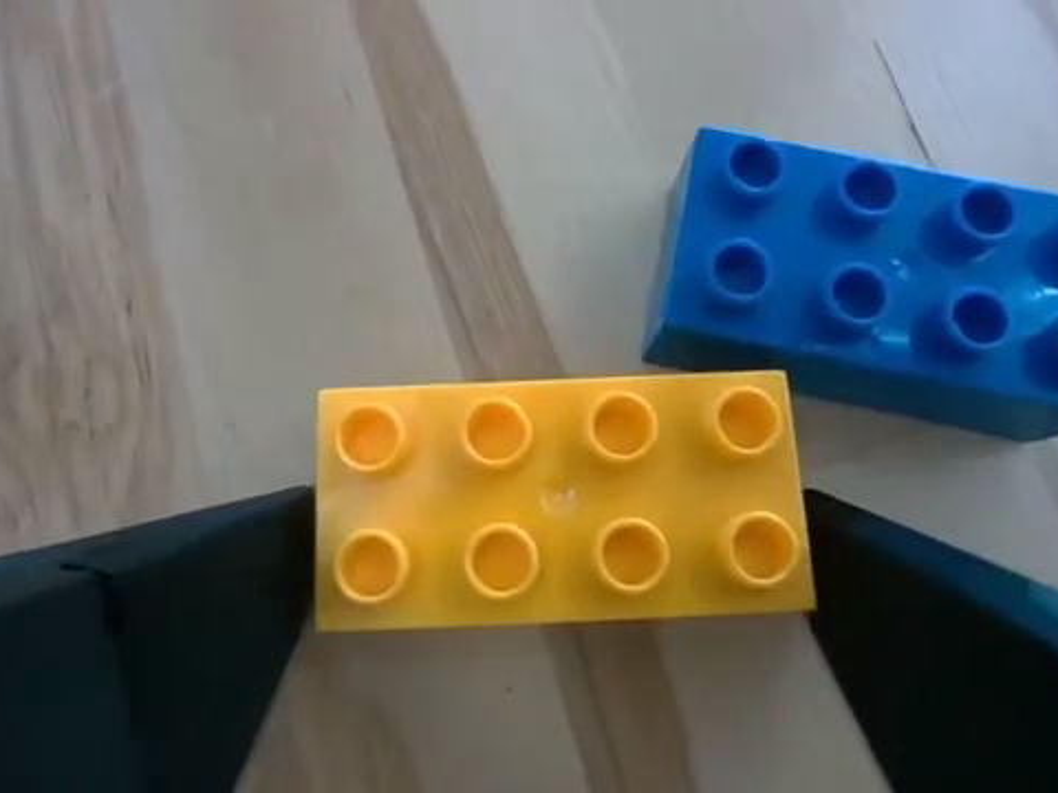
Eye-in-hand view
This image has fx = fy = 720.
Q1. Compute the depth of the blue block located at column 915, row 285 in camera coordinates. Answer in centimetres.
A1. around 9.6 cm

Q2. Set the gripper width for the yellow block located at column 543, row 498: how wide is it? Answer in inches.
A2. around 1.1 in

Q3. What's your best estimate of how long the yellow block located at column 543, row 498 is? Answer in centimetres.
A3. around 5.9 cm

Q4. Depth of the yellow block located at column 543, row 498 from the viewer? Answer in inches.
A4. around 3.5 in

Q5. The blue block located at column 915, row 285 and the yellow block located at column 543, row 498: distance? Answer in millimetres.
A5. around 59 mm

